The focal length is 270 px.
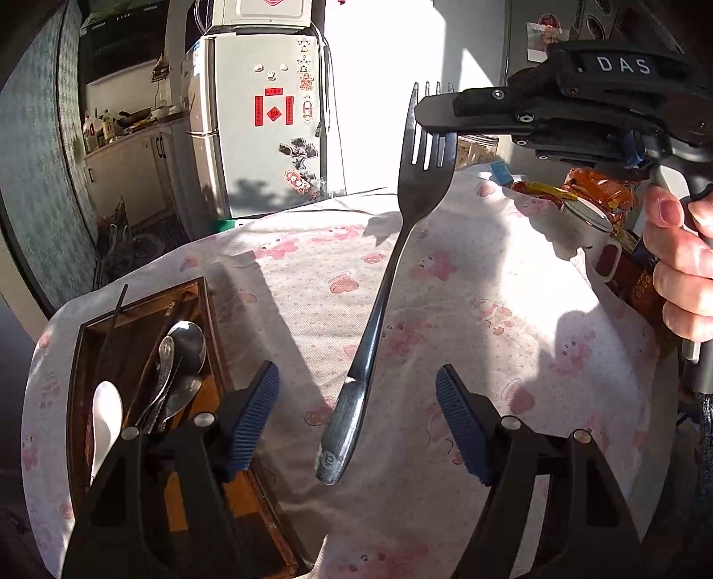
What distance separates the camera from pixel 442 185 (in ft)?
0.369

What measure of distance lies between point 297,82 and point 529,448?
0.941m

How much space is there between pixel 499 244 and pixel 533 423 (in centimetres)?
20.9

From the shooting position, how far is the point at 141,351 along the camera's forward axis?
0.199m

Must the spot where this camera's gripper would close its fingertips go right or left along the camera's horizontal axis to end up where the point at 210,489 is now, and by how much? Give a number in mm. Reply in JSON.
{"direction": "left", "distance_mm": 34}

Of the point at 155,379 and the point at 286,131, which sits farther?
the point at 286,131

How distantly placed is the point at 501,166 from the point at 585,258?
0.698 feet

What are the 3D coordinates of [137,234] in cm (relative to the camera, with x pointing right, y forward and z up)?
(-151.9, 144.5, 42.7)

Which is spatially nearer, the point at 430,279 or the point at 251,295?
the point at 251,295

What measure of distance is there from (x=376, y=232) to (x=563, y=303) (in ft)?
0.873

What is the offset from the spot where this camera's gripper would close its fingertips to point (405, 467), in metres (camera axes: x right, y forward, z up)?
(0.036, 0.028, -0.084)

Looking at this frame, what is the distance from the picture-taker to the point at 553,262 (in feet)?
0.813

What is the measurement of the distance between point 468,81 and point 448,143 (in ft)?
3.718

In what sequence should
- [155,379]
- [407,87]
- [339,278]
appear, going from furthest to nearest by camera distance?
1. [407,87]
2. [339,278]
3. [155,379]

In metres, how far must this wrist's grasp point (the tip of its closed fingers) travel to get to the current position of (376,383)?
0.088

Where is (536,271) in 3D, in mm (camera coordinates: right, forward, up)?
(211, 266, 27)

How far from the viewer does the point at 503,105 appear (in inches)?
2.97

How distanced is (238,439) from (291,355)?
156 mm

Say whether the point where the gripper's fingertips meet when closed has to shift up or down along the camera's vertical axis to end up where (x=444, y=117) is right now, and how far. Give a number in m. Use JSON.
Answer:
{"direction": "up", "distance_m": 0.111}

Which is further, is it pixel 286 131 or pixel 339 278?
pixel 286 131

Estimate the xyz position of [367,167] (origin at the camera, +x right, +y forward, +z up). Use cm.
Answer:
(4.9, 91.9, 46.3)

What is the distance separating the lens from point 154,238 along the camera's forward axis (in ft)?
4.650

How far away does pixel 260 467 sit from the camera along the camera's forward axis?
147mm

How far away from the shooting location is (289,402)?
0.193m

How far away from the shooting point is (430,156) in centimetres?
10.9

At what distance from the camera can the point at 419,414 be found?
18.9cm

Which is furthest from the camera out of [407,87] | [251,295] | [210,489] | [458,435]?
[407,87]
